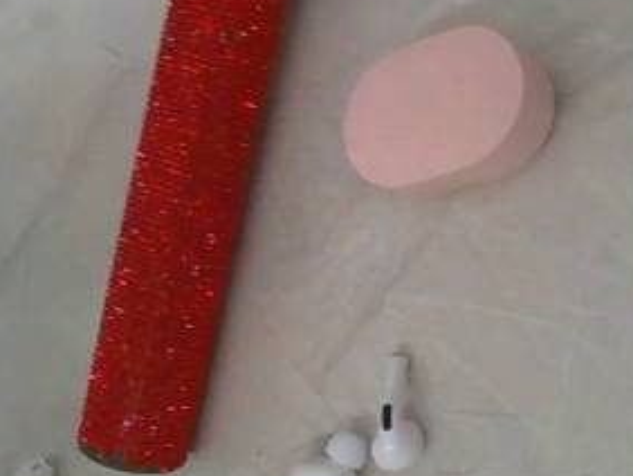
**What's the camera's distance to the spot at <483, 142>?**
22.8cm

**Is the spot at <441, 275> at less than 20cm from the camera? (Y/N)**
N

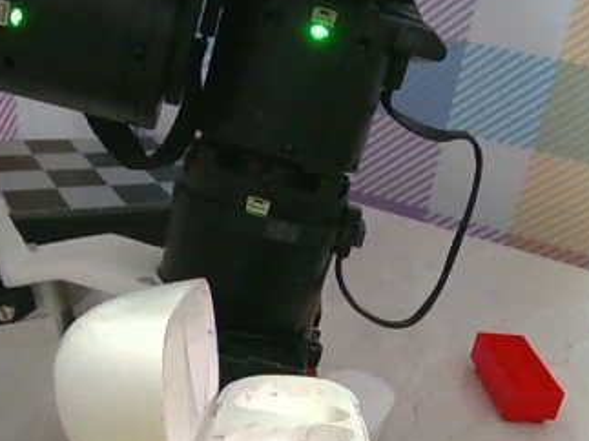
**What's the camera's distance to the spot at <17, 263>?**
23.2cm

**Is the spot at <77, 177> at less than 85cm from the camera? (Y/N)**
Y

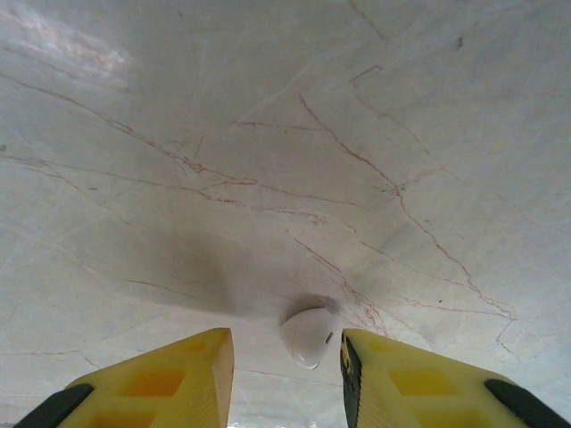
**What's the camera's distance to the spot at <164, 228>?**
7.3cm

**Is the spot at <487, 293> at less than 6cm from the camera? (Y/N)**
N

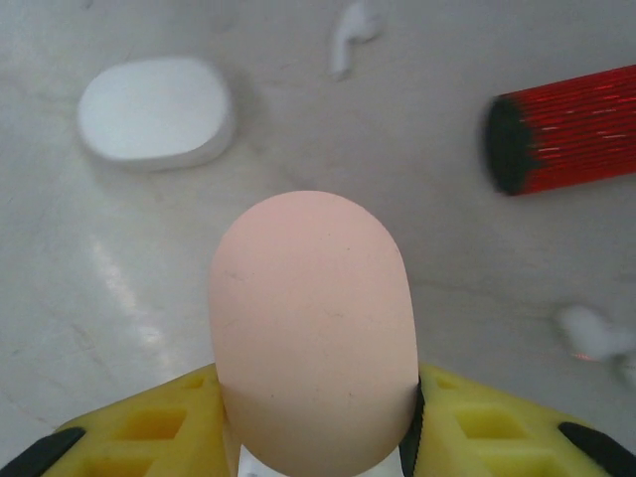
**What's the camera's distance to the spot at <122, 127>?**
14.9cm

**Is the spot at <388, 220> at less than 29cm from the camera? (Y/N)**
Y

